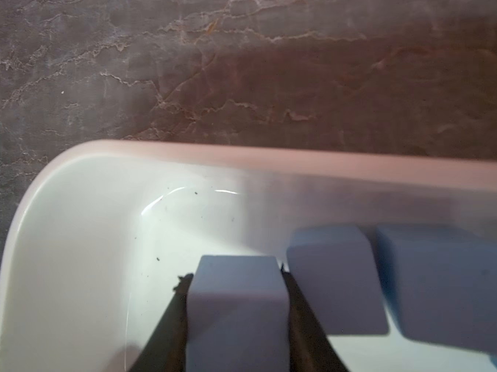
If you covered the half of the photo that doesn't show the part of the white tray near <152, 153>, which half would stay visible, right or left?

left

After spinning the image half a turn, is the white tray near <152, 153> on the left-hand side?

no

